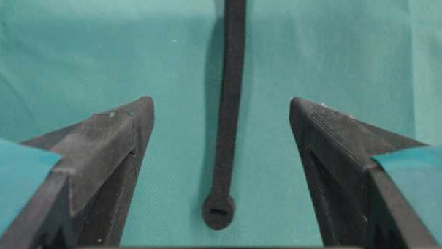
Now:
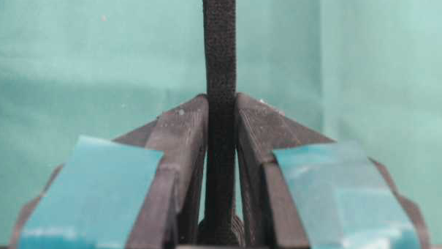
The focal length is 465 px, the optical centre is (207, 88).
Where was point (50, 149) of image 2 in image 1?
[98, 96]
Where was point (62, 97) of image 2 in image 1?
[105, 37]
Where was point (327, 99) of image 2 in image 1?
[414, 14]
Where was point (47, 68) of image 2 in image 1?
[84, 4]
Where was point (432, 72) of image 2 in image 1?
out of view
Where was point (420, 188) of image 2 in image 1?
out of view
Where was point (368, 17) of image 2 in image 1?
out of view
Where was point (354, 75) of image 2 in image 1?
out of view
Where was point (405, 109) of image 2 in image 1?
out of view
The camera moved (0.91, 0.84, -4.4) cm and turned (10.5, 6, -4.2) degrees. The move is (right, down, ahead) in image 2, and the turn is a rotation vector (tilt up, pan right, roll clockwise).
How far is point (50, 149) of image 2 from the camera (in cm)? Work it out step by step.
In image 1: (98, 96)
Lens distortion: small
Corrected for the turn = (98, 96) rotated by (-10.5, -6, 4.2) degrees = (39, 174)
Disparity in y = 174 − 149 = 25 px
Pixels from centre = 174 − 88 = 86 px
Depth = (focal length × move down − pixels from centre × move ahead) / disparity = (465 × 0.84 − 86 × (-4.4)) / 25 = (390.6 − (-378.4)) / 25 = 769 / 25 = 30.8 cm
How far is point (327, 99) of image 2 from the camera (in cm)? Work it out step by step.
In image 1: (414, 14)
Lens distortion: small
Corrected for the turn = (414, 14) rotated by (-10.5, -6, 4.2) degrees = (358, 114)
Disparity in x = 358 − 327 = 31 px
Pixels from centre = 358 − 207 = 151 px
Depth = (focal length × move right − pixels from centre × move ahead) / disparity = (465 × 0.91 − 151 × (-4.4)) / 31 = (423.15 − (-664.4)) / 31 = 1087.55 / 31 = 35.1 cm
